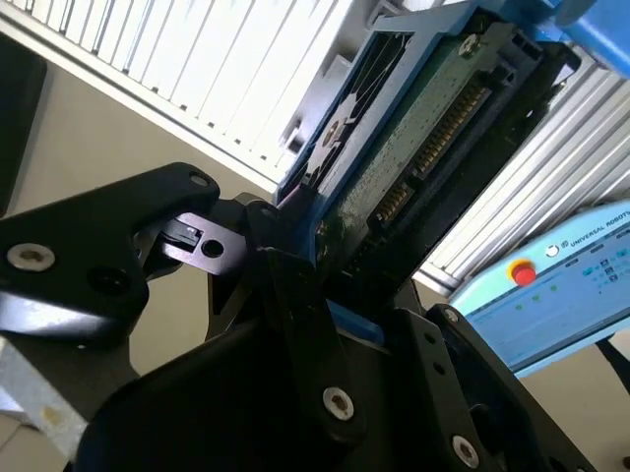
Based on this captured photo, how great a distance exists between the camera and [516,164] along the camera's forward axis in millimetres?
509

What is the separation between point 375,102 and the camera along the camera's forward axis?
5.28 inches

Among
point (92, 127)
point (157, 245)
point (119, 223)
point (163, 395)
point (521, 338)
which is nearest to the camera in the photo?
point (163, 395)

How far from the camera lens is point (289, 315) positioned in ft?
0.267

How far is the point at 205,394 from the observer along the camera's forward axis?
0.215ft

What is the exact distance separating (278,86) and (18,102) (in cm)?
130.5

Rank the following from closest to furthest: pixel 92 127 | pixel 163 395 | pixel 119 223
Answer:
pixel 163 395
pixel 119 223
pixel 92 127

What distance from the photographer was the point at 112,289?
7.3 cm

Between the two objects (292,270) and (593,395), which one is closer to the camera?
(292,270)

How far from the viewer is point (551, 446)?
8.6 centimetres

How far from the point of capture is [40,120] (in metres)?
1.365

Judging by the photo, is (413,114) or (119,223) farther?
(413,114)

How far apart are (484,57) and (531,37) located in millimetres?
11

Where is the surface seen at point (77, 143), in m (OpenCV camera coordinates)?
(-0.852, -0.329, 1.395)

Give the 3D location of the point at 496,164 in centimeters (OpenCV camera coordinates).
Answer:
(4.7, -1.8, 9.9)

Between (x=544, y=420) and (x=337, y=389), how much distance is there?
0.192ft

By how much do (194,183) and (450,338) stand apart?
8.7 centimetres

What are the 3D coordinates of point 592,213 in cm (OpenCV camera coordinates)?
(36.6, -2.6, 50.7)

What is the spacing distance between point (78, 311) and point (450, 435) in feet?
0.228

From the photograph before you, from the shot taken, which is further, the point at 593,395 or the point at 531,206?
the point at 593,395

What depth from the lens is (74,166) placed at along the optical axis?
56.89 inches

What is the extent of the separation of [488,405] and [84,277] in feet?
0.320

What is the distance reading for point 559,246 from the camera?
0.530 meters
